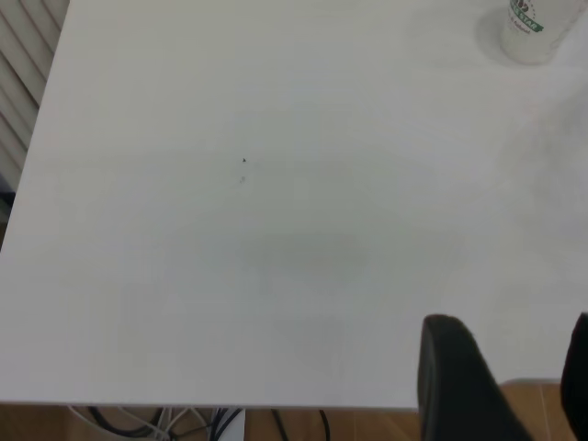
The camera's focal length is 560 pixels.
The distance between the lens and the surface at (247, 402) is 46 centimetres.
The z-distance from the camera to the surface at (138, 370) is 48 centimetres.
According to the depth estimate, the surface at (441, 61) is 62 centimetres from the camera.
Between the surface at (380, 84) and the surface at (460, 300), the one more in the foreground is the surface at (460, 300).
